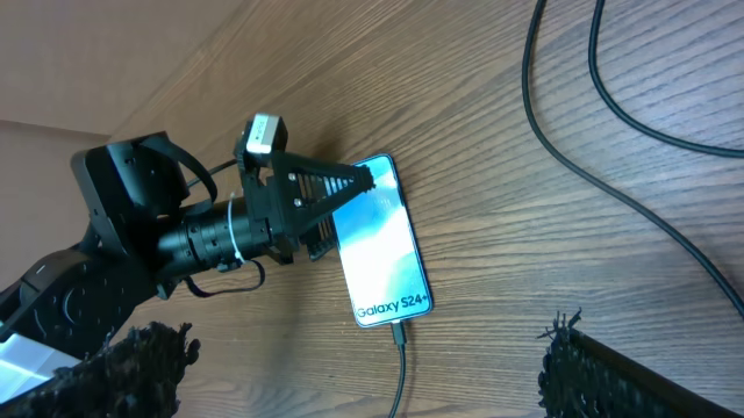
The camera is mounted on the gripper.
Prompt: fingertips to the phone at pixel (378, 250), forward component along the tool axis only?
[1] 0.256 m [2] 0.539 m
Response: [1] 0.256 m

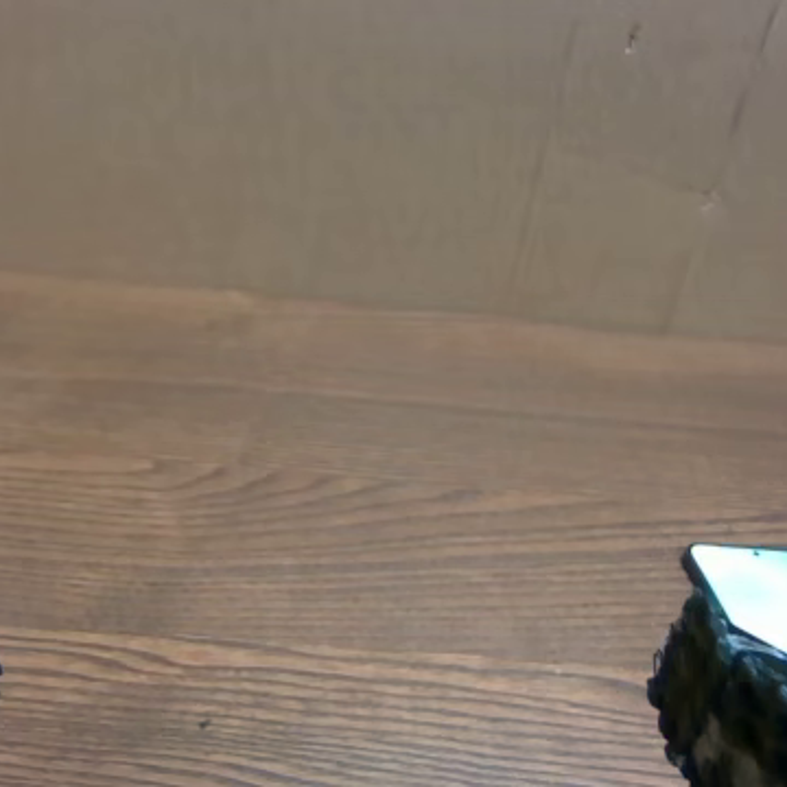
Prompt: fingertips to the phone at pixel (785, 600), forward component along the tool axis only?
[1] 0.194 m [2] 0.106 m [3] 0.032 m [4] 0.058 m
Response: [1] 0.194 m

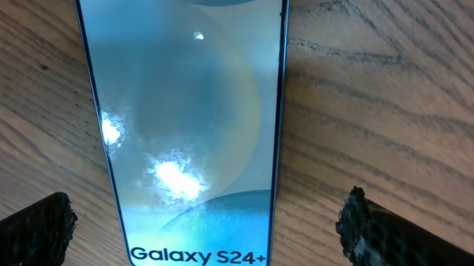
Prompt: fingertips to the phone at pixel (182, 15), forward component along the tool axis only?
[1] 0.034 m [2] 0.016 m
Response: [1] 0.034 m

